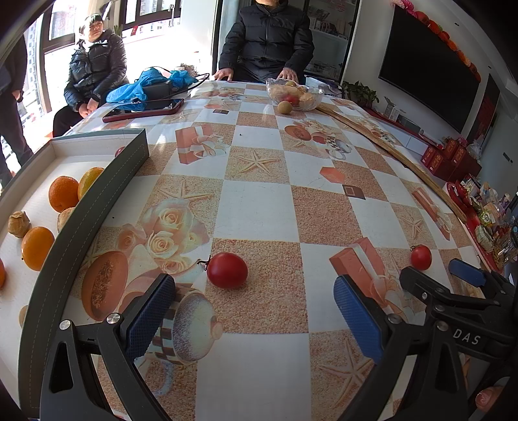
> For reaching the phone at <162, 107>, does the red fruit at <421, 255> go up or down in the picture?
Up.
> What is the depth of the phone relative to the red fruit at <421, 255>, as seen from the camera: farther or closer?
Farther.
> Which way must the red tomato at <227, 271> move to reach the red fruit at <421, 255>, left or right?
Right.
